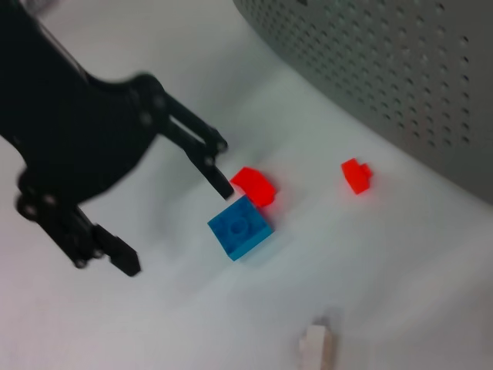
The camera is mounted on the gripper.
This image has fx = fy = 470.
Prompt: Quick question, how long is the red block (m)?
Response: Approximately 0.033 metres

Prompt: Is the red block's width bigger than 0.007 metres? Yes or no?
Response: Yes

